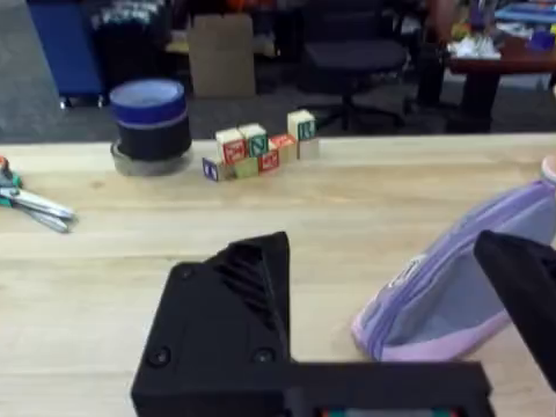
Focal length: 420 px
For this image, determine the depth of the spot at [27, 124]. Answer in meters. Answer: 2.934 meters
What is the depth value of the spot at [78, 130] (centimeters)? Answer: 281.4 centimeters
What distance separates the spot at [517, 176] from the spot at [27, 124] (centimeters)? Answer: 317.3 centimeters
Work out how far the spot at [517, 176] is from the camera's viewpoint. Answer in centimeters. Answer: 55.9 centimeters
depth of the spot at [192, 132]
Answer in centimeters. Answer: 270.5 centimeters
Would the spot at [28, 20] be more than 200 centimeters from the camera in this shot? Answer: yes
